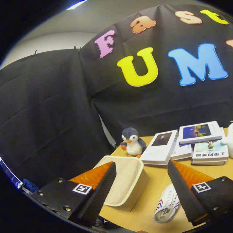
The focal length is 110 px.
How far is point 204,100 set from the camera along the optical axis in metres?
0.54

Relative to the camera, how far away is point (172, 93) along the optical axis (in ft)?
2.20

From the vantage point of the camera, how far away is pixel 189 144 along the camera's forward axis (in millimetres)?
433

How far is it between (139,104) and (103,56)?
2.173ft

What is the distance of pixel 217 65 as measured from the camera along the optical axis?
365 mm

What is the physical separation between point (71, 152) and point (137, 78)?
39.38 inches

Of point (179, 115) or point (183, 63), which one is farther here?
point (179, 115)

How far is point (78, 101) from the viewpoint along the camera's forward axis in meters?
1.13

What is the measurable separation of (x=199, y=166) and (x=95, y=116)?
1151mm

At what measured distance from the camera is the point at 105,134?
1465 mm

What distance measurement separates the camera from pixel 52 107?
90.0 centimetres

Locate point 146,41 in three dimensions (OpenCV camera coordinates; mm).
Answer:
(179, -669, 604)

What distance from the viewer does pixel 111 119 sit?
1.16 metres

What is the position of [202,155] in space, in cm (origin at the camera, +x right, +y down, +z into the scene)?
(35.6, 19.4, 31.2)

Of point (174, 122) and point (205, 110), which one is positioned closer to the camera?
point (205, 110)

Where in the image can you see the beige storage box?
(125, 184)

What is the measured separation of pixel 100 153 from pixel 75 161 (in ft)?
1.13

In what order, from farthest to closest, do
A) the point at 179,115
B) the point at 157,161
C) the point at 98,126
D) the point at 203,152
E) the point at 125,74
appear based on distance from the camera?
the point at 98,126 → the point at 125,74 → the point at 179,115 → the point at 157,161 → the point at 203,152
